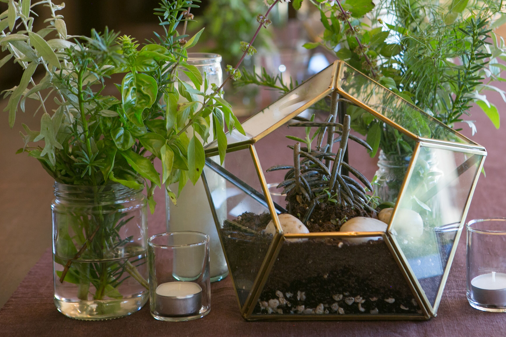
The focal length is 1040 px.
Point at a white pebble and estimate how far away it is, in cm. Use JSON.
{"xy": [288, 226], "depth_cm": 82.3}
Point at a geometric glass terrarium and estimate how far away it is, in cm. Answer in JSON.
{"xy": [326, 208], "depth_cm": 85.9}
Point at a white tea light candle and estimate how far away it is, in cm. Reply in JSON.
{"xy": [178, 298], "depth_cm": 86.0}
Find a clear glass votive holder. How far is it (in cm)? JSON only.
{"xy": [498, 264], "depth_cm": 87.6}
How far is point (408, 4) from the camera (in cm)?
98.3
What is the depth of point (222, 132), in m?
0.84
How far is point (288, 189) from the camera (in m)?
0.87
